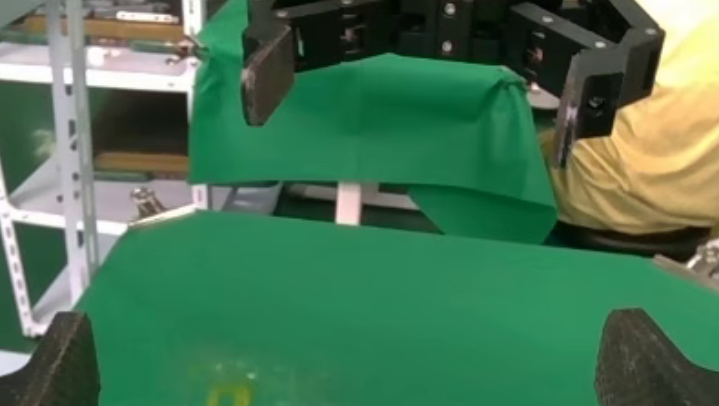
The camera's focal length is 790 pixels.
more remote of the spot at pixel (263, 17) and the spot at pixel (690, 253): the spot at pixel (690, 253)
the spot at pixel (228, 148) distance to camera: 1.40 m
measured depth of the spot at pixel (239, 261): 0.75 m
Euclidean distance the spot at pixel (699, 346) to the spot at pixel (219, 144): 0.90 m
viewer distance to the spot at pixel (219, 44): 1.29 m
